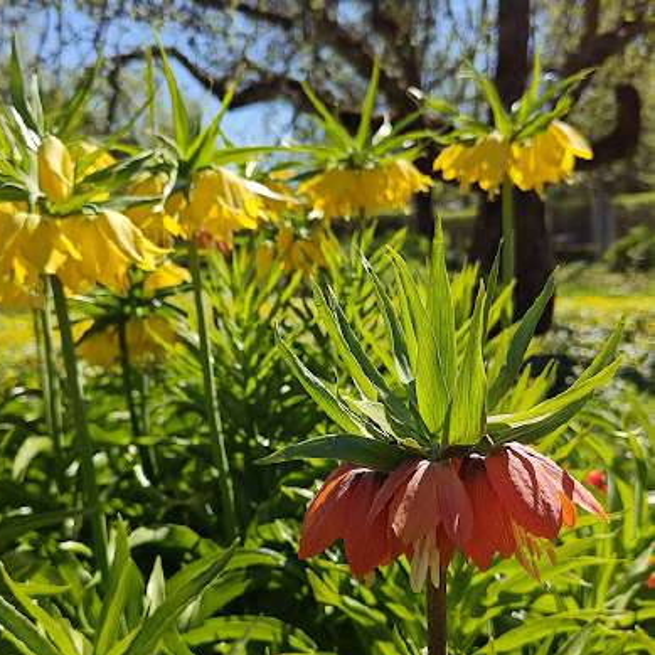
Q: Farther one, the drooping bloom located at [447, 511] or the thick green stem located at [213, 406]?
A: thick green stem
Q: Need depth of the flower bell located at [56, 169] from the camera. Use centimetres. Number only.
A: 99.6
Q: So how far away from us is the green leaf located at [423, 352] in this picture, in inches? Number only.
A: 26.4
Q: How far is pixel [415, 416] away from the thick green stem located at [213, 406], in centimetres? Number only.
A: 51.4
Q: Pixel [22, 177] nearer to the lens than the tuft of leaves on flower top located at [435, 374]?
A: No
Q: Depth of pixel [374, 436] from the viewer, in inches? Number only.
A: 27.1
